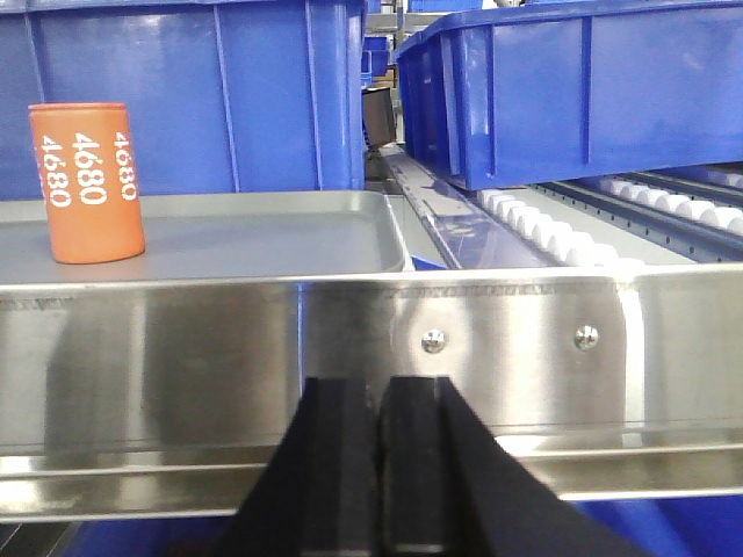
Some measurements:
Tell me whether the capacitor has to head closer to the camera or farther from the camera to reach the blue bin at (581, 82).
farther

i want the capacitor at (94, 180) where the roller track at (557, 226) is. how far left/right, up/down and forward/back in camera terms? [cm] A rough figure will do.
right 28 centimeters, down 2 centimeters, forward 11 centimeters

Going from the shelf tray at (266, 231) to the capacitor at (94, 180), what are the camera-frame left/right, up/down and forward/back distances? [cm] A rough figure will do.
left 7 centimeters, up 2 centimeters, back 9 centimeters

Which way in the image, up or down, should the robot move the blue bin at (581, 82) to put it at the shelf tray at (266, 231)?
down

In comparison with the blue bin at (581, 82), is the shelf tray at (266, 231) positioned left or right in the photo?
left

